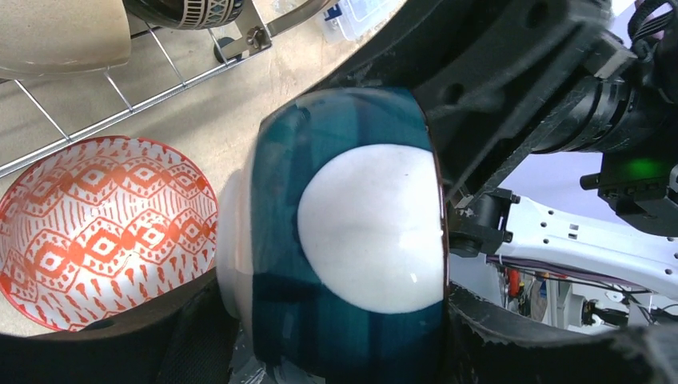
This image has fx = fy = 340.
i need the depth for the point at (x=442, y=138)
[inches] approximately 6 inches
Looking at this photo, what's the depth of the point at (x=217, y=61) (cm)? approximately 29 centimetres
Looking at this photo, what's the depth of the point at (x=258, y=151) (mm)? approximately 95 millimetres
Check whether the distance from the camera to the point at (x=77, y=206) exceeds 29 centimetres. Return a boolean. false
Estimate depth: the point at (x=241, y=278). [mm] approximately 89 millimetres
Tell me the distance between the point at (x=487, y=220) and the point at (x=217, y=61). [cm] approximately 32 centimetres
